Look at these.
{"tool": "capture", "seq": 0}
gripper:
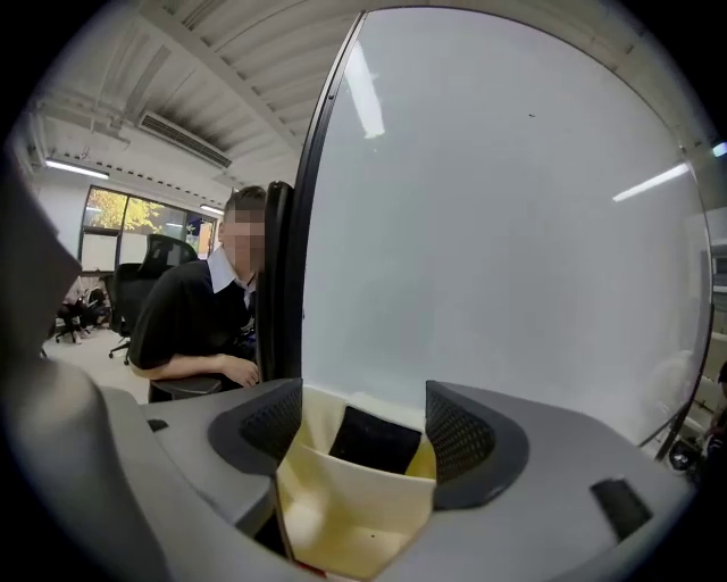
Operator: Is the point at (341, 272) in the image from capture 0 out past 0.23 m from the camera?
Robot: Nope
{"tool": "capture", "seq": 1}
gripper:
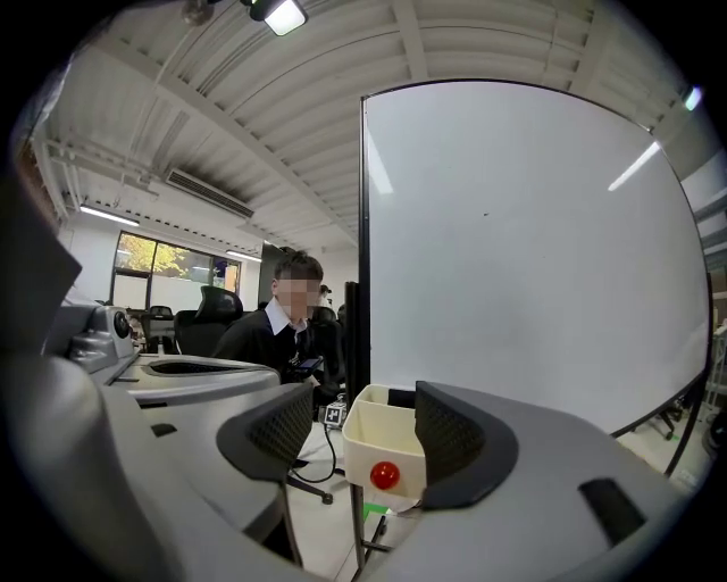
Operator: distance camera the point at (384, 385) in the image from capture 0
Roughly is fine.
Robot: Its depth is about 0.13 m.
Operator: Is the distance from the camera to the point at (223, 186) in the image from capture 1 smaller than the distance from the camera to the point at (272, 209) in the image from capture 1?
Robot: Yep
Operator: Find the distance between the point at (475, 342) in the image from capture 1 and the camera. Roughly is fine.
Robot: The point at (475, 342) in the image from capture 1 sits about 0.22 m away.
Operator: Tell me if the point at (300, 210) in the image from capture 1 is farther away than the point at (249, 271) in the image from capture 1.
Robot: Nope
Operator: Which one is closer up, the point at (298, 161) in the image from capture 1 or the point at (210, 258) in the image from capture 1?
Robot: The point at (298, 161) in the image from capture 1, by the look of it.
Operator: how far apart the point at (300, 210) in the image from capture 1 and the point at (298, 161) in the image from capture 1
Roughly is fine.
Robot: It's about 1.33 m.
